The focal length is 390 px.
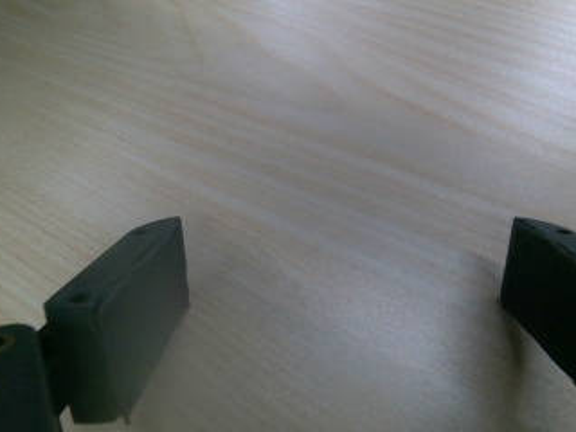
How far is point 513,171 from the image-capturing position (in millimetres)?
118

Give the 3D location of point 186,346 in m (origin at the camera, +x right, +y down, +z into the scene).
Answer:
(-0.025, 0.033, 0.099)

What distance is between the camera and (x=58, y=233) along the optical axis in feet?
0.381

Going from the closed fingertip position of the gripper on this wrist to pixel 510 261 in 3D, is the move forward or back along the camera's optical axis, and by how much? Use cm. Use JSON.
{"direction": "back", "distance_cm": 2.6}

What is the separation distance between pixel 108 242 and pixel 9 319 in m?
0.030

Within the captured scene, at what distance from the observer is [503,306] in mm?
98

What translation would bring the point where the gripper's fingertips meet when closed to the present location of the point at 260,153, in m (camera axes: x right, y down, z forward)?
(-0.024, -0.028, 0.014)

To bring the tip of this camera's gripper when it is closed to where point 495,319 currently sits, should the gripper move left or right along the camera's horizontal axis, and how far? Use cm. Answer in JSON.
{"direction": "right", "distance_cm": 3.8}

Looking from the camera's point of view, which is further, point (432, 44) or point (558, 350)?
point (432, 44)

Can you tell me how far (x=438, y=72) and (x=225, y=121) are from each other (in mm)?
78

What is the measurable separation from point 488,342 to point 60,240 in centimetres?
12.0

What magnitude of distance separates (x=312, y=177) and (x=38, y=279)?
3.21 inches

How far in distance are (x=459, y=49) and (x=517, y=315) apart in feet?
0.336

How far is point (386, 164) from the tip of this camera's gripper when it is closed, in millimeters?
31

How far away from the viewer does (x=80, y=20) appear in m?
0.162

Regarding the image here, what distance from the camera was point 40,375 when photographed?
0.165 ft

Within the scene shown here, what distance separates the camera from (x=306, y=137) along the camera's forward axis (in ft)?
0.419

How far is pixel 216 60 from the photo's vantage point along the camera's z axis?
0.147 meters

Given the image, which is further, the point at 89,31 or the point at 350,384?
the point at 89,31

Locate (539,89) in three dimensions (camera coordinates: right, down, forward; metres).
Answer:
(0.089, -0.045, 0.133)

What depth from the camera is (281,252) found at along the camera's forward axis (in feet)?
0.358

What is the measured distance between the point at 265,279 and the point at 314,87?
2.85 inches

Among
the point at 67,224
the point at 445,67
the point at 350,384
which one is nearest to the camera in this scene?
the point at 350,384

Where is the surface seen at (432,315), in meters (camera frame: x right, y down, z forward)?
(0.038, 0.026, 0.099)

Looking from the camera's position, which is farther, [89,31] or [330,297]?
[89,31]

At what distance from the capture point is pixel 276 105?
13.5cm

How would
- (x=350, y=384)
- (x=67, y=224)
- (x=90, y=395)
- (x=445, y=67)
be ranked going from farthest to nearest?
(x=445, y=67), (x=67, y=224), (x=350, y=384), (x=90, y=395)
